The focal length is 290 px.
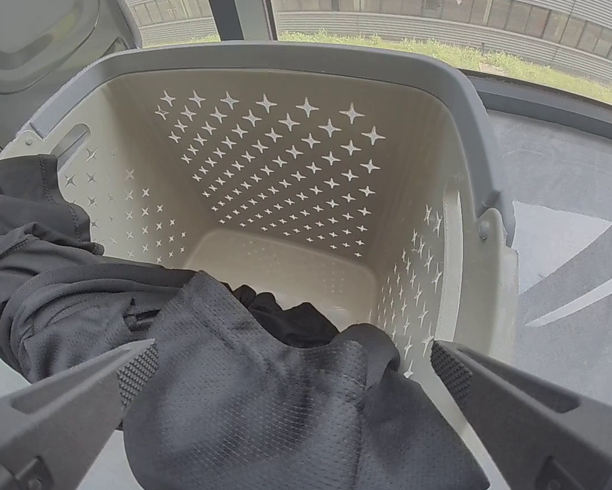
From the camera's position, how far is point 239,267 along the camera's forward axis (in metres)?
0.510

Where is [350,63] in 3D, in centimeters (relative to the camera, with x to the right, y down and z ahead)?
(3.5, -13.3, 19.0)

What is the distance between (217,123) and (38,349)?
0.274 metres

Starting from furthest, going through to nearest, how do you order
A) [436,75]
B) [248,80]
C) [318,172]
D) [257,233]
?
1. [257,233]
2. [318,172]
3. [248,80]
4. [436,75]

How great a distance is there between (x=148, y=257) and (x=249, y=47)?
1.151 ft

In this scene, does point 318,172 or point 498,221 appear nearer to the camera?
point 498,221

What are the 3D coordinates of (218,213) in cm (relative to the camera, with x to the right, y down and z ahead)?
(-14.9, -5.1, 48.6)

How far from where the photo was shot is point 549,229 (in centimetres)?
49.9

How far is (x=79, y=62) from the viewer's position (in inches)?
14.91

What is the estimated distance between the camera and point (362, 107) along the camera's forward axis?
223 millimetres

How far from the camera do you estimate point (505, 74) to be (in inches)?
23.37

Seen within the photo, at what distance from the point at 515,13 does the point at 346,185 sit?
0.621 meters

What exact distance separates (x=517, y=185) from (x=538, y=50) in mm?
350

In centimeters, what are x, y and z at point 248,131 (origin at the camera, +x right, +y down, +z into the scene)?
(-6.3, -12.3, 30.0)

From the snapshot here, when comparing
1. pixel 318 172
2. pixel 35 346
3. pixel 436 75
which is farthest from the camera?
pixel 318 172

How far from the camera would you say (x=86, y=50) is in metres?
0.381

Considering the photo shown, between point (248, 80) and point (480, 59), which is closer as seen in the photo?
point (248, 80)

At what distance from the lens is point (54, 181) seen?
237 mm

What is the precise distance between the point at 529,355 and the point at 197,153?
0.591 metres

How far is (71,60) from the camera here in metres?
0.362

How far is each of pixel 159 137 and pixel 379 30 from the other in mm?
596

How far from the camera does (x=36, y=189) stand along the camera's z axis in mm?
215

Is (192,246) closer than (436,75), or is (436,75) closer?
(436,75)
